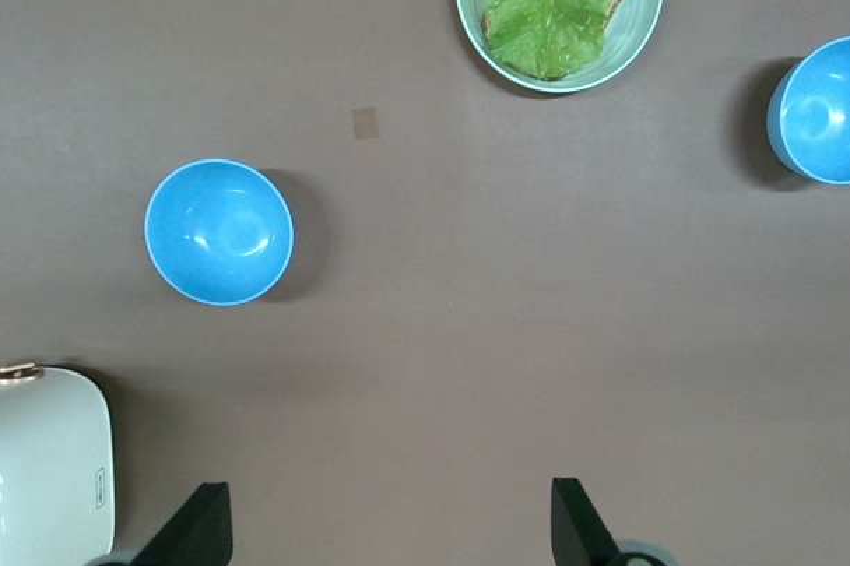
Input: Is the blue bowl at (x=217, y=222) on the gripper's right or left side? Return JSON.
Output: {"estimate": "left"}
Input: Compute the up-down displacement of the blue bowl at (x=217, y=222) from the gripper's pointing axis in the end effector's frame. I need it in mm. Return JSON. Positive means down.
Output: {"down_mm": -91}
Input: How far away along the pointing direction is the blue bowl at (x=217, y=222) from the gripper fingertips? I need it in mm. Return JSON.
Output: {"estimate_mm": 381}
